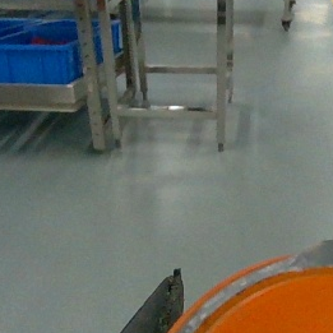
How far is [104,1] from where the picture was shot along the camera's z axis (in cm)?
207.0

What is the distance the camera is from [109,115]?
251.8 cm

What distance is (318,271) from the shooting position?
0.251 feet

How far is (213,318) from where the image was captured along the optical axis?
3.10 inches

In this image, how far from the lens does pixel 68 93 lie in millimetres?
2070

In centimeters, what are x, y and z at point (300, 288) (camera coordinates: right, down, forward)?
(2.1, 1.9, 7.7)

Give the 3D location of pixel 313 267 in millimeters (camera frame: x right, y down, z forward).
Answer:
(23, 16, 77)

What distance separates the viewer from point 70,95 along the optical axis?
207.2 centimetres

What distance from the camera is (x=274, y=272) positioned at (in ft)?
0.255

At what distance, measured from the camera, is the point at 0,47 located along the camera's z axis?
2.063 metres

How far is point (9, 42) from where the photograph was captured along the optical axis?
2.297 m
